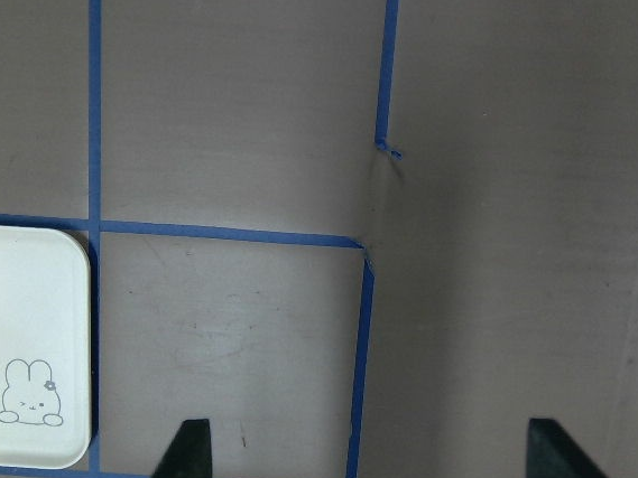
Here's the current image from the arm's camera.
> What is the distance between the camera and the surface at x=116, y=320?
The surface at x=116, y=320 lies at roughly 469 mm from the camera.
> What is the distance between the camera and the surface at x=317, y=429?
The surface at x=317, y=429 lies at roughly 482 mm from the camera.
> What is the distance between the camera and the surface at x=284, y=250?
The surface at x=284, y=250 lies at roughly 456 mm from the camera.
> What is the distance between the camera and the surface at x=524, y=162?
The surface at x=524, y=162 lies at roughly 441 mm from the camera.
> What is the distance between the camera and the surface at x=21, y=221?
The surface at x=21, y=221 lies at roughly 457 mm from the camera.
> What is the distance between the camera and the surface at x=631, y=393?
The surface at x=631, y=393 lies at roughly 471 mm from the camera.
